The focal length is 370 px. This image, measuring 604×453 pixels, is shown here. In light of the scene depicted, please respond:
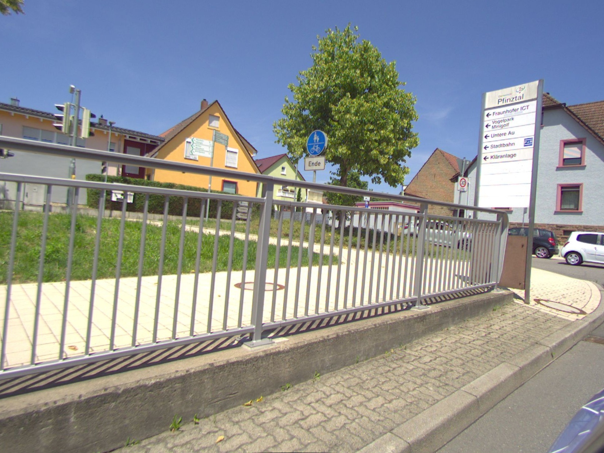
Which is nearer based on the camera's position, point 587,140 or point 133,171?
point 587,140

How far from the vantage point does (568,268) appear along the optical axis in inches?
571

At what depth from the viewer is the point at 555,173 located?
24.9 metres

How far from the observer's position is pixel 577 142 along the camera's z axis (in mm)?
24273

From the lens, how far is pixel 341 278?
659 cm

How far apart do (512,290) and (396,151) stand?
853cm

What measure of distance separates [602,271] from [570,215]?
1216 cm

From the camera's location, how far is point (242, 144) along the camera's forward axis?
3214 centimetres

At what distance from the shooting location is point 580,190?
24312 mm

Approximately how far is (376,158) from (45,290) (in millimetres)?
11749

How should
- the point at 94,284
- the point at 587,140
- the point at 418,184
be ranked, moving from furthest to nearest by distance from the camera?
1. the point at 418,184
2. the point at 587,140
3. the point at 94,284

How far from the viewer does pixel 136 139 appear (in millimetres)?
29601

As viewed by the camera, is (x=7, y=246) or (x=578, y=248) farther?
(x=578, y=248)

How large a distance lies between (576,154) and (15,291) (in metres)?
29.3

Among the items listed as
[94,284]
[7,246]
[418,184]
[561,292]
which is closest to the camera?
[94,284]

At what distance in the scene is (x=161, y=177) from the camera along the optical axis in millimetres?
28241

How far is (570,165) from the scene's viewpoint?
79.7ft

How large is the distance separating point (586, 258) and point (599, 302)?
35.3 feet

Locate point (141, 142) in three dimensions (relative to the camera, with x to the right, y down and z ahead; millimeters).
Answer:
(-13149, -6646, 30286)

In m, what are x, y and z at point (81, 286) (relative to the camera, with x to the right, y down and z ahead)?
(-2.81, 0.74, 4.71)

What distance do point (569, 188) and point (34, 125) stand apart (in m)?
36.2

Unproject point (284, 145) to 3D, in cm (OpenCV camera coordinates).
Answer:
(-72, -328, 1580)

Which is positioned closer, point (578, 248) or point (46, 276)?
point (46, 276)
